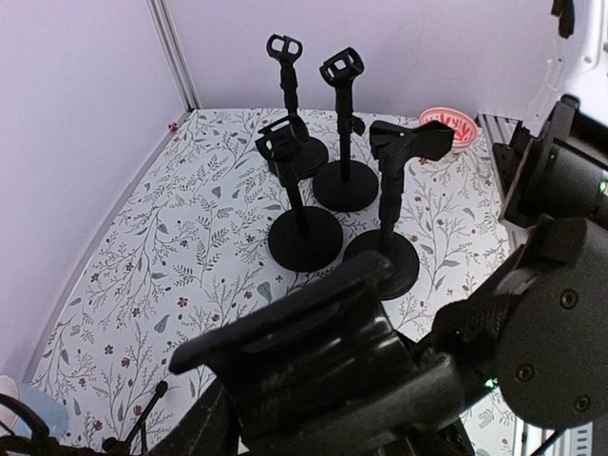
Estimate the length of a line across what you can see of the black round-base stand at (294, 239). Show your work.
Physical size ≈ 11.0 cm
Opposite edges: (268, 239), (342, 239)
Size in the image = 342 - 268 = 74 px
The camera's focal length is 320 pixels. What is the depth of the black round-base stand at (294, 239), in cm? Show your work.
Depth = focal length × physical size / size in the image = 320 × 11.0 / 74 = 47.6 cm
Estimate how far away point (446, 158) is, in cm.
56.7
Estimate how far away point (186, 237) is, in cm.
51.9
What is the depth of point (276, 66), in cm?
69.3
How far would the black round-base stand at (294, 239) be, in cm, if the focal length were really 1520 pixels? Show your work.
Depth = focal length × physical size / size in the image = 1520 × 11.0 / 74 = 225.9 cm
